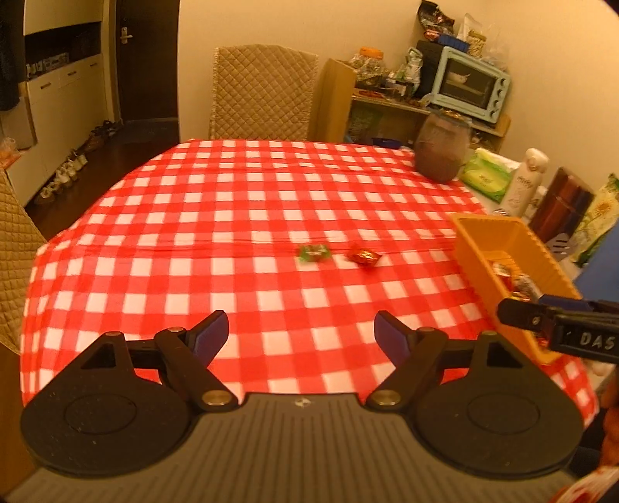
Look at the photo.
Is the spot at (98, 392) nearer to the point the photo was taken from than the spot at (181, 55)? yes
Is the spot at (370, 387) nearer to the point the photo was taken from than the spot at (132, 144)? yes
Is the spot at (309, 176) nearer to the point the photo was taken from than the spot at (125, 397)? no
